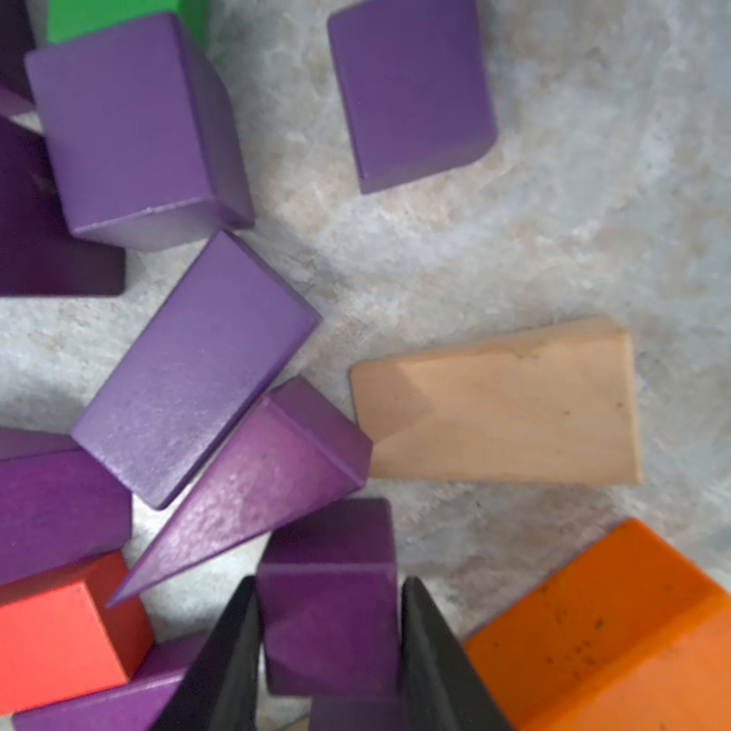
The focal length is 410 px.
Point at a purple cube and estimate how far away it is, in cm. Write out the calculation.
Position in the image: (405, 47)
Edge pixels: (343, 101), (484, 73)
Apparent size = sqrt((484 - 343)^2 + (101 - 73)^2) = 144 px
Actual size: about 2.6 cm
Depth = focal length * actual size / apparent size = 410 * 2.6 / 144 = 7.4 cm
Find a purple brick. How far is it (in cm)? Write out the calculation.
Position in the image: (328, 574)
Edge pixels: (261, 603), (397, 598)
Apparent size = sqrt((397 - 261)^2 + (603 - 598)^2) = 136 px
Actual size: about 2.8 cm
Depth = focal length * actual size / apparent size = 410 * 2.8 / 136 = 8.4 cm
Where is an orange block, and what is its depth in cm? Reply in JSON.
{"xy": [23, 646], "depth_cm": 10.0}
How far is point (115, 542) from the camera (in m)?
0.109
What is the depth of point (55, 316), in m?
0.104
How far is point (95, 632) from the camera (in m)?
0.101
